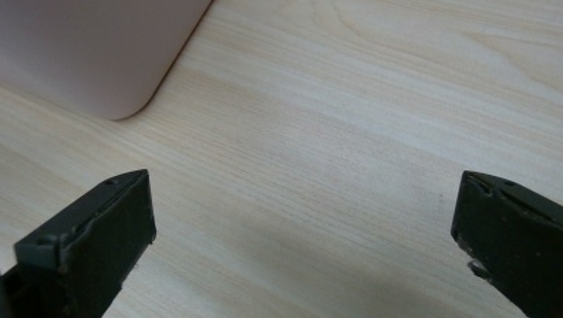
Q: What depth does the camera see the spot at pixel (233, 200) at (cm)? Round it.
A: Approx. 14 centimetres
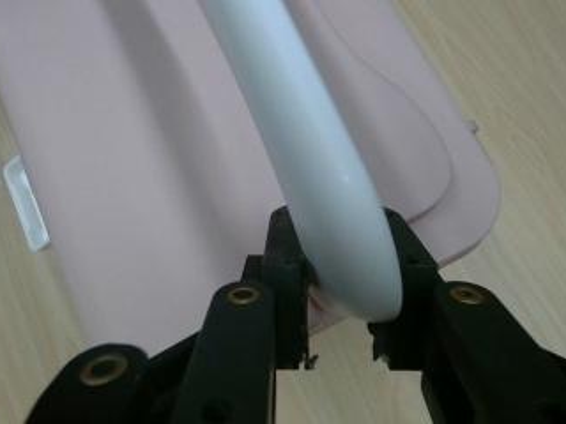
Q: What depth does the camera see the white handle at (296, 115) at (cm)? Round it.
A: Approx. 7 centimetres
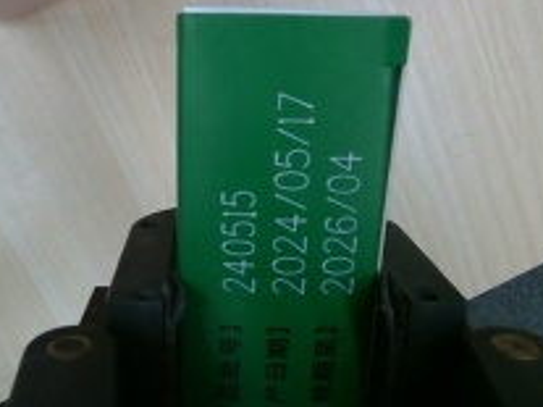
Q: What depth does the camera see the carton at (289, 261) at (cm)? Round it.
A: Approx. 8 centimetres
